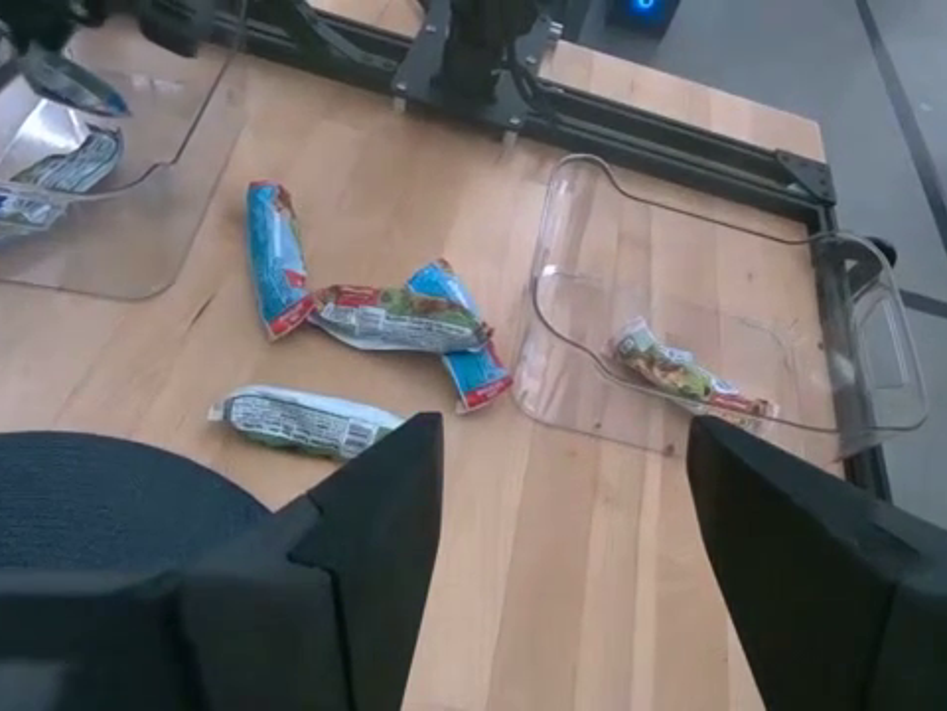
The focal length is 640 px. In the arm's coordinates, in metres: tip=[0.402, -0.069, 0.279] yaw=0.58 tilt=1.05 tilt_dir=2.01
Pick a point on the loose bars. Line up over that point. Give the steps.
Loose bars: at (387, 315)
Spot straight below the gripper: below the image
Error right in the image: about -0.035 m
Error up in the image: about 0.239 m
Image right, in the arm's axes = (cos(yaw), sin(yaw)) = (cos(0.58), sin(0.58)) = (0.836, 0.548)
Image up, in the arm's axes = (-sin(yaw), cos(yaw)) = (-0.548, 0.836)
Move = error right * image right + error up * image up = -0.035 * (0.836, 0.548) + 0.239 * (-0.548, 0.836) = (-0.160, 0.181) m
Goal = tip + move = (0.402, -0.069) + (-0.160, 0.181) = (0.242, 0.112) m
Distance to move = sqrt((-0.160)^2 + 0.181^2) = 0.242 m
Already lined up (within 0.02 m)? 0.242 >= 0.02, so no
